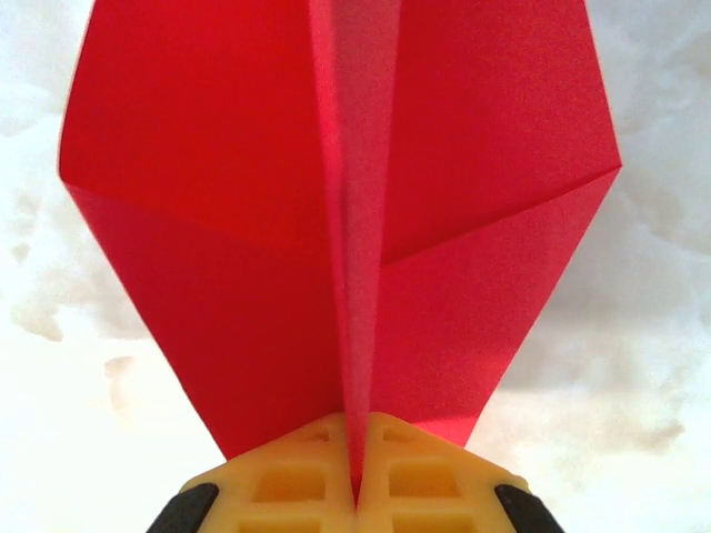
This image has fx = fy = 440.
distance camera the spot at [223, 93]
Give it in cm. Reply in plain English.
Answer:
Somewhere near 8 centimeters.
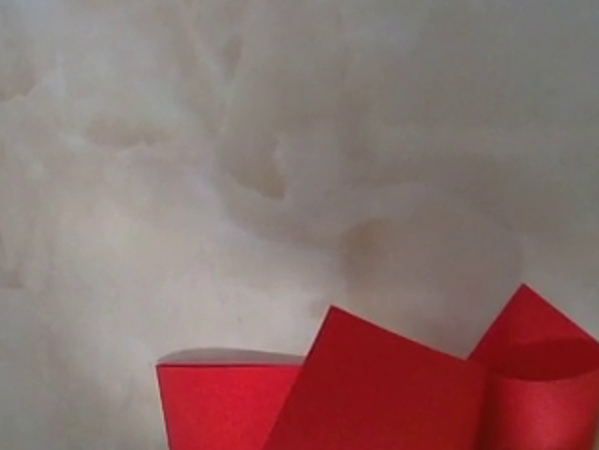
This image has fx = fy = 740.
distance camera the spot at [251, 435]
Give it in cm. Reply in plain English.
Answer:
Somewhere near 12 centimeters.
